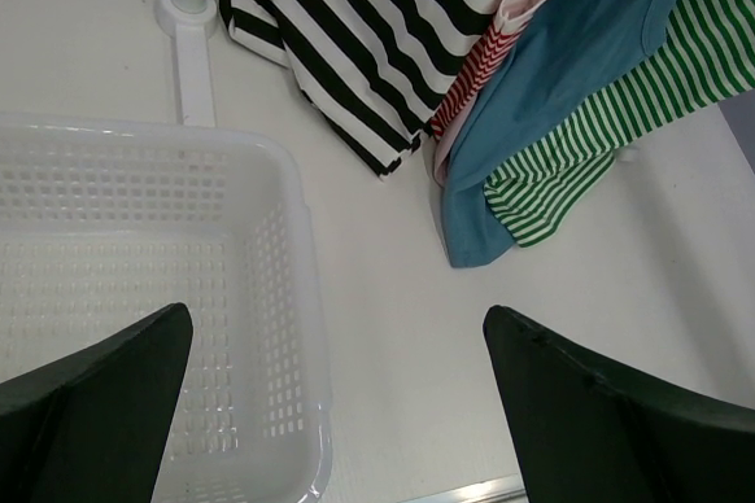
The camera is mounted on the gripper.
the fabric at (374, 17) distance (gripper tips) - 0.409 m
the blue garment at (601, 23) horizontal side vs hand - right
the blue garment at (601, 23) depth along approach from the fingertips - 0.370 m
